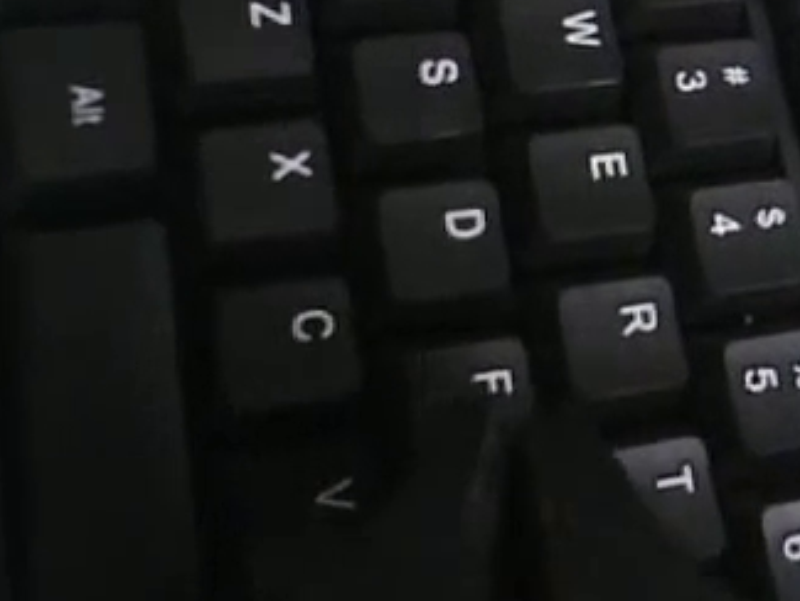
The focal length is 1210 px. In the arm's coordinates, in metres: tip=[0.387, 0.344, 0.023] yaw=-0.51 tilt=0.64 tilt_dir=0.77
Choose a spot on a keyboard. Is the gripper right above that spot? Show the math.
Keyboard: at (333, 52)
Where the gripper would land: (482, 550)
Offset right in the picture ≈ -0.019 m
Offset up in the picture ≈ 0.058 m
Picture right, in the arm's axes = (cos(yaw), sin(yaw)) = (cos(-0.51), sin(-0.51)) = (0.873, -0.488)
Picture up, in the arm's axes = (-sin(yaw), cos(yaw)) = (0.488, 0.873)
Move = offset right × picture right + offset up × picture up = -0.019 × (0.873, -0.488) + 0.058 × (0.488, 0.873) = (0.012, 0.060) m
Goal = tip + move = (0.387, 0.344) + (0.012, 0.060) = (0.399, 0.404) m
Length of the move = √(0.012² + 0.060²) = 0.061 m
Lined up (within 0.02 m)? 0.061 ≥ 0.02, so no
